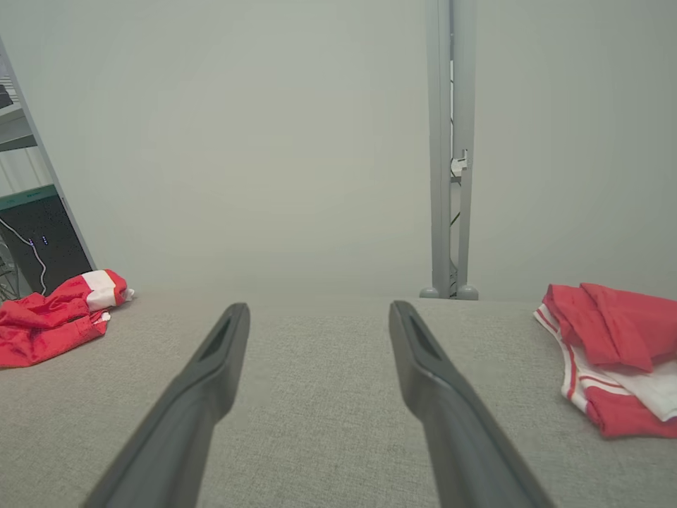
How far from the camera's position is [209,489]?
0.670 ft

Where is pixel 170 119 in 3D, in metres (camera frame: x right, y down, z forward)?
(-0.363, -0.289, 0.745)

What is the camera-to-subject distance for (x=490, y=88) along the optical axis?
580 millimetres

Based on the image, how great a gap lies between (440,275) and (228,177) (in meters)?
0.495

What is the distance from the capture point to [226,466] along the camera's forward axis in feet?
0.718

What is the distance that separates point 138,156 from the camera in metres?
0.804

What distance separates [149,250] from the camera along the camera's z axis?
911 millimetres

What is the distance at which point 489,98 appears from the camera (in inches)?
23.02

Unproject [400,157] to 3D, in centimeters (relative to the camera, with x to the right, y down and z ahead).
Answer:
(10.9, -17.2, 64.8)

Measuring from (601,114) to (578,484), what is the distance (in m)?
0.555

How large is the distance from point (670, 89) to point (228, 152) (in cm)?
73.4

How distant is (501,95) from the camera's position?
57.8cm

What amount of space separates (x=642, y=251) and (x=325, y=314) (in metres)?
0.558

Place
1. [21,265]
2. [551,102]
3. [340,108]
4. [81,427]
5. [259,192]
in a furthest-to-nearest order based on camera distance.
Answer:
[21,265]
[259,192]
[340,108]
[551,102]
[81,427]

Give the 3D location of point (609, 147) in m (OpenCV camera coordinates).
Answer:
(0.414, -0.162, 0.561)

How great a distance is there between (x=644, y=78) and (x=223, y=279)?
2.845 ft

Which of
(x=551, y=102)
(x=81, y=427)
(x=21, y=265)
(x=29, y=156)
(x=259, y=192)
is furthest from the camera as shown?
(x=29, y=156)

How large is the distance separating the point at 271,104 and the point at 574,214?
57.1 centimetres

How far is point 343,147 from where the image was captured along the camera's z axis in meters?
0.669

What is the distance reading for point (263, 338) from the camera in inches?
14.42

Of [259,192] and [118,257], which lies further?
[118,257]

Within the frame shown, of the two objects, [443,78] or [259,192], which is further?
[259,192]

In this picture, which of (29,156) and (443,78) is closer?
(443,78)
